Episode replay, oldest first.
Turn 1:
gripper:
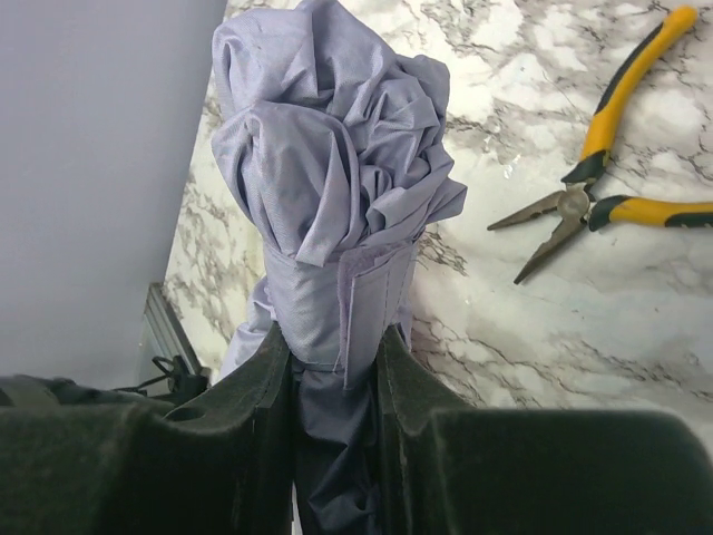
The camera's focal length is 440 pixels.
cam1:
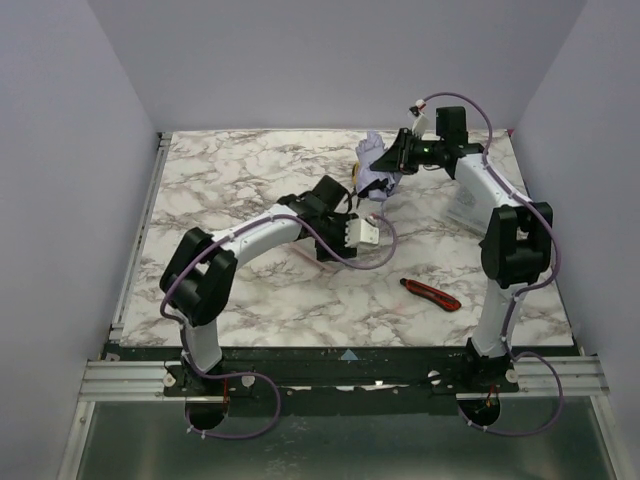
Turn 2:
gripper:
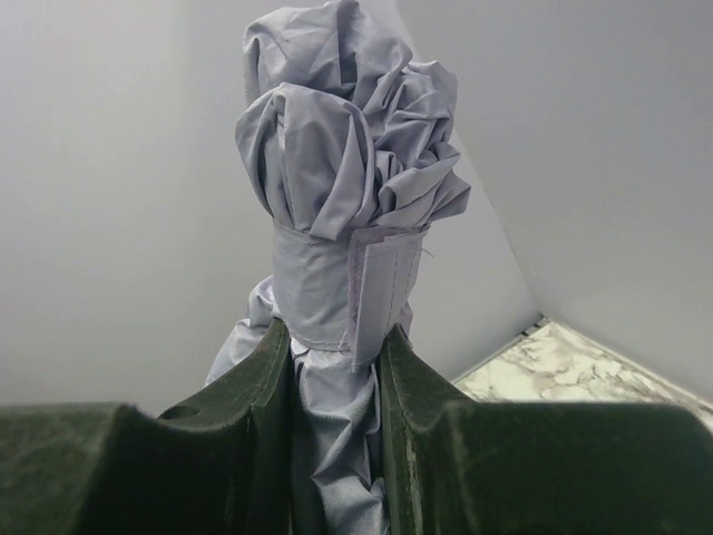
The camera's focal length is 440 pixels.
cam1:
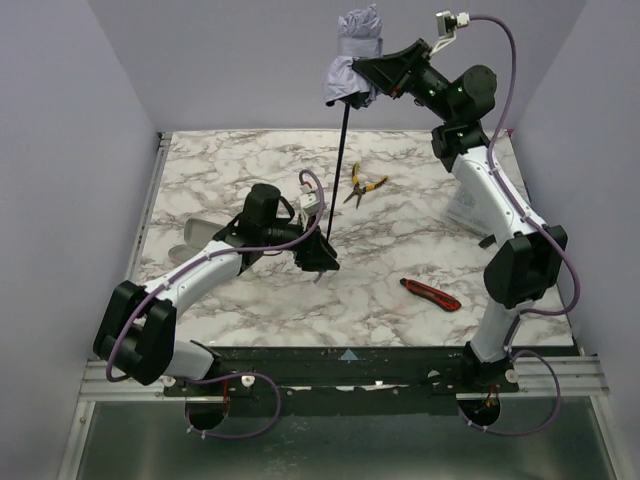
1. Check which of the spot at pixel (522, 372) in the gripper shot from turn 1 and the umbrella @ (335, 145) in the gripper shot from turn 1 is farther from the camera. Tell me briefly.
The spot at pixel (522, 372) in the gripper shot from turn 1, it's more distant.
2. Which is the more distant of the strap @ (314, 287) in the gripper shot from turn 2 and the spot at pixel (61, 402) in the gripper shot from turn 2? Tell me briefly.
The spot at pixel (61, 402) in the gripper shot from turn 2 is deeper.
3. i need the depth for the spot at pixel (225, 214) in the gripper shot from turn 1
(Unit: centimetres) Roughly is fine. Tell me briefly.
Roughly 62 cm.
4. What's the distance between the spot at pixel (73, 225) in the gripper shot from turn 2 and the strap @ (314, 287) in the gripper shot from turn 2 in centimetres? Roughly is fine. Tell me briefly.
The distance is about 69 cm.
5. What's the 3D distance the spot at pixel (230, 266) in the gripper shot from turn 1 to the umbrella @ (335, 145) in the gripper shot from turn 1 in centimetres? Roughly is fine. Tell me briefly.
Straight line: 54 cm.
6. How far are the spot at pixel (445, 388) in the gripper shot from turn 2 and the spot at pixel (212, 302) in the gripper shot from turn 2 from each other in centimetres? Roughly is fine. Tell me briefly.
~70 cm
